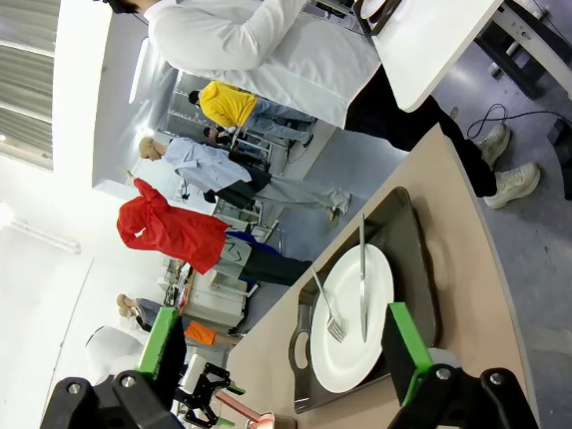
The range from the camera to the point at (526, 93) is 1.301 m.
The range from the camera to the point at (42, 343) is 3.745 m.
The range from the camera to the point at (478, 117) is 1.653 m.
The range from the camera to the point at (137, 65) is 4.041 m.
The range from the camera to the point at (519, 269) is 1.192 m.
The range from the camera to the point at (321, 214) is 3.291 m.
